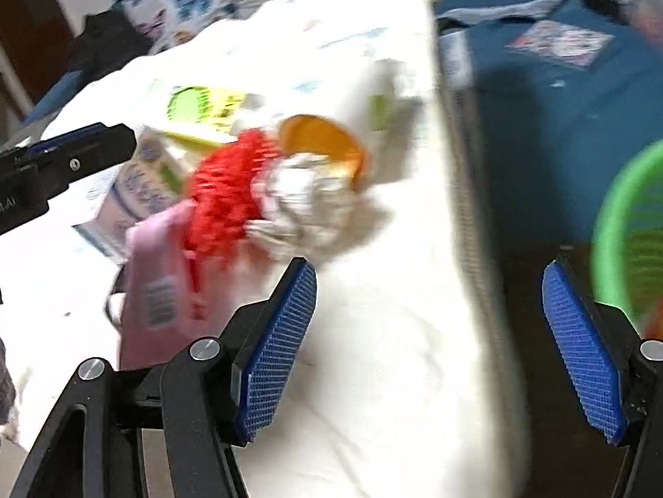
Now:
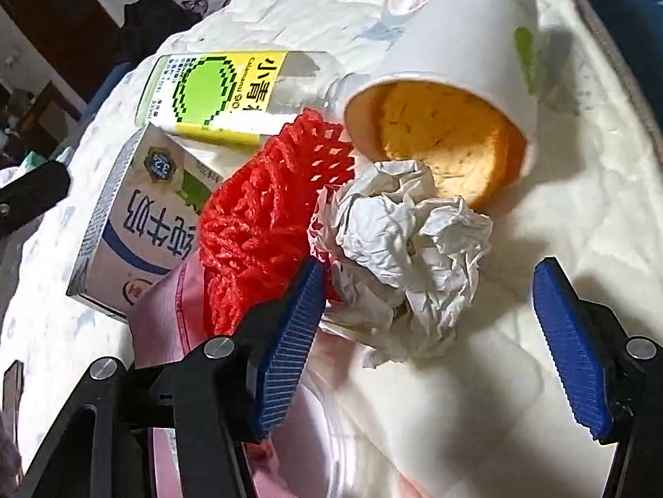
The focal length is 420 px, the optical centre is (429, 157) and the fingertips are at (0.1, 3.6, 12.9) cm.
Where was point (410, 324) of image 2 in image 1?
[307, 240]
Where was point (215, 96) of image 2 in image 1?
[195, 112]
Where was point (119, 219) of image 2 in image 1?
[121, 181]
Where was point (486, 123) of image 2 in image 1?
[351, 146]
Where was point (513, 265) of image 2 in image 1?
[360, 223]
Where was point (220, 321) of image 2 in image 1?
[198, 239]
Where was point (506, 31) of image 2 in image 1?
[367, 97]
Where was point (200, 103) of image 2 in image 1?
[185, 115]
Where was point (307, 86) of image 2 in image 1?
[253, 117]
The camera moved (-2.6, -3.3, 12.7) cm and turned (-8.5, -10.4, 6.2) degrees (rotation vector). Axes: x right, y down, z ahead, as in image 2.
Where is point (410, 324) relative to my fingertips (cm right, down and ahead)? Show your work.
Match in image 1: (307, 240)
Lens distortion: small
Without the rotation = (307, 240) rotated by (8.5, 10.4, -6.2) degrees = (394, 183)
Parallax in y = 183 - 324 = -141 px
Pixels from centre = 183 - 157 = 26 px
Depth = (focal length × move down - pixels from centre × move ahead) / parallax = (420 × (-3.3) - 26 × 12.7) / (-141) = (-1386 - 330.2) / (-141) = -1716.2 / (-141) = 12.2 cm
Right of the camera ≈ -0.6 cm
Down from the camera ≈ 5.1 cm
From the fingertips = (right, down, depth) - fingertips = (-0.6, 5.1, 12.2) - (0.1, 3.6, 12.9) = (-0.7, 1.5, -0.7) cm
Would closing now pinch that exact spot? maybe
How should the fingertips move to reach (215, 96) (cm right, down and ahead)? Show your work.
Match in image 1: (195, 112)
Lens distortion: too large to triangulate
Depth by eye ≈ 20.0 cm
Right of the camera ≈ -11.3 cm
Down from the camera ≈ -3.3 cm
From the fingertips = (right, down, depth) - fingertips = (-11.3, -3.3, 20.0) - (0.1, 3.6, 12.9) = (-11.4, -6.9, 7.1) cm
Would closing now pinch that exact spot? no
